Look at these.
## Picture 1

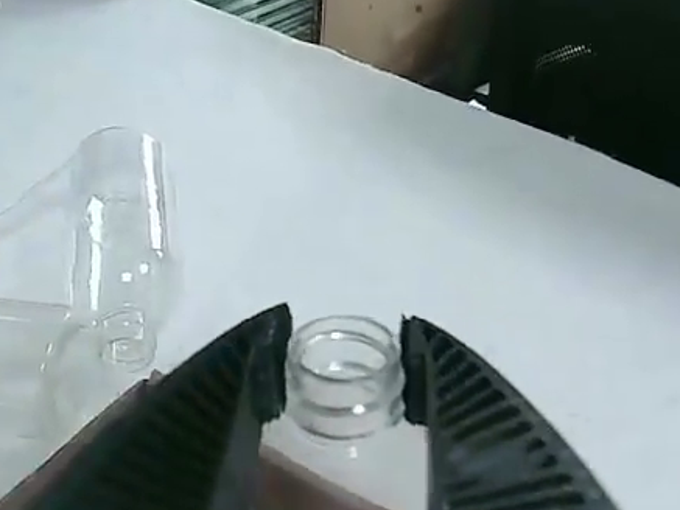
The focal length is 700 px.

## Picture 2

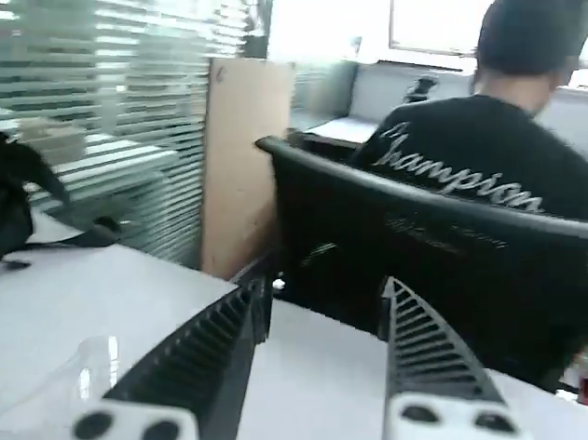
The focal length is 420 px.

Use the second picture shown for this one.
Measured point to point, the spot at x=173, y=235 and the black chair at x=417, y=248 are 79.2 cm apart.
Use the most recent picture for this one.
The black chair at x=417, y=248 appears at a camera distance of 50.9 cm.
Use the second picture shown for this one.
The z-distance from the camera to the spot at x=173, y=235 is 114.3 cm.
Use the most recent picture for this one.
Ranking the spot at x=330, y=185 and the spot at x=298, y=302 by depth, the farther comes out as the spot at x=298, y=302.
